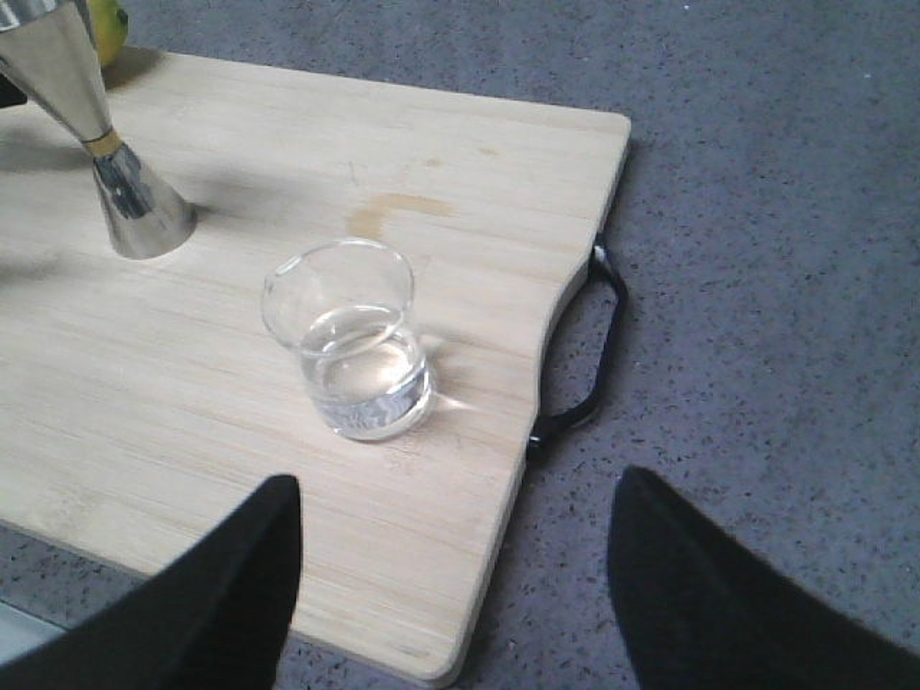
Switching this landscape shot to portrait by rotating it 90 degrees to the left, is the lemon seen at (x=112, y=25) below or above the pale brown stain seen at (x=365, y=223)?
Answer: below
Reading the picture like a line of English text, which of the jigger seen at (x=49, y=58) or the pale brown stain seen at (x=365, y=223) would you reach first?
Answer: the jigger
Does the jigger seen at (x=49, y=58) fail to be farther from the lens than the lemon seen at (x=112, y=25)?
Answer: yes
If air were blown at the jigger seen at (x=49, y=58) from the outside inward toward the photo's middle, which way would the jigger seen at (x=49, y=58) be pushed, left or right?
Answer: right
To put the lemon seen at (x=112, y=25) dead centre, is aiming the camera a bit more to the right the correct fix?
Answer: no
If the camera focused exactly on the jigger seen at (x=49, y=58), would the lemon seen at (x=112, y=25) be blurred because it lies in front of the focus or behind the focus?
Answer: behind the focus
